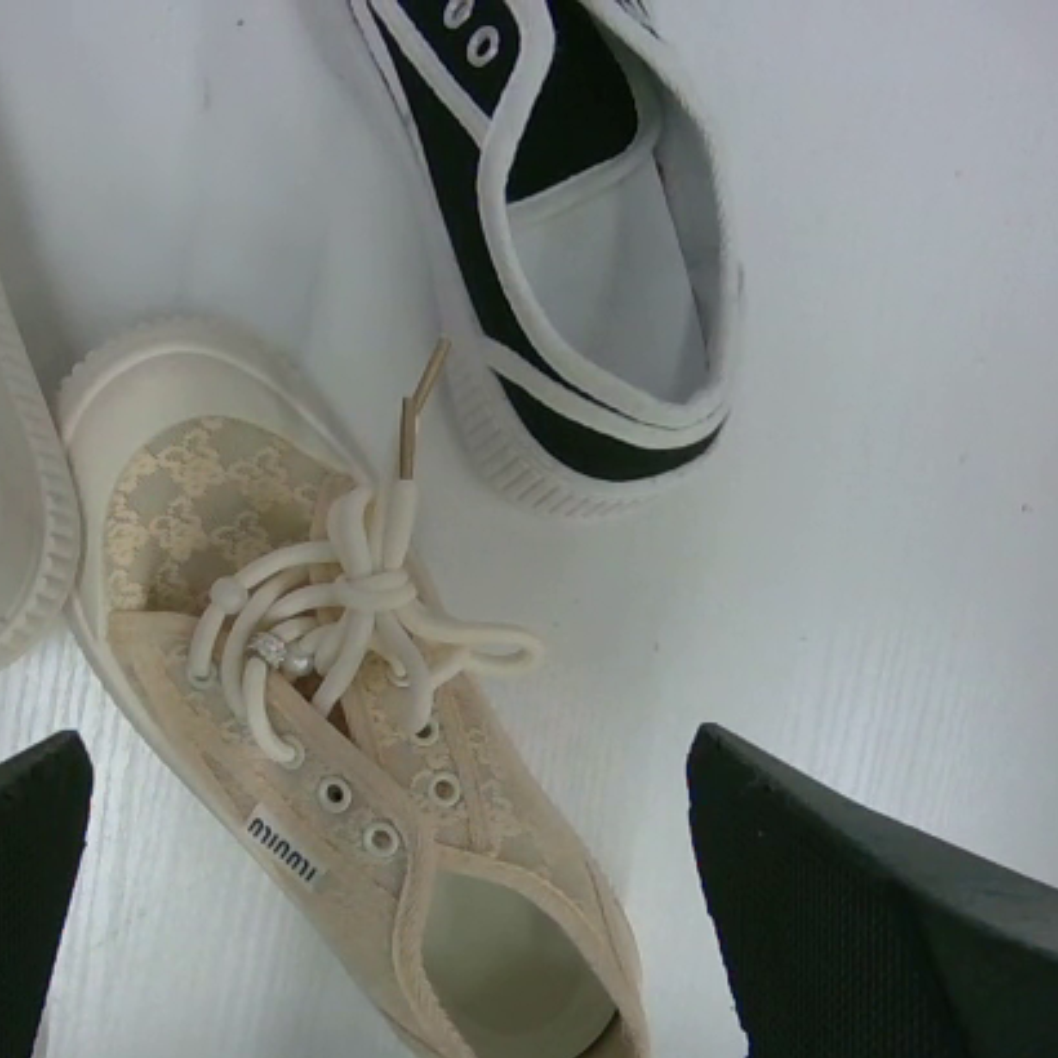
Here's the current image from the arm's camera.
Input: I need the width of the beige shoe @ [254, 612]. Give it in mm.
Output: about 86 millimeters
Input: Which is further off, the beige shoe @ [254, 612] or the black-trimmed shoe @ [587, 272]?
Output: the black-trimmed shoe
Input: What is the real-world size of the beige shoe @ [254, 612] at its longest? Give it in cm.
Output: about 22.2 centimeters
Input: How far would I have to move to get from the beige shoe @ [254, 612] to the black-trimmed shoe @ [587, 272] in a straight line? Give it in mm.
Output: about 143 millimeters
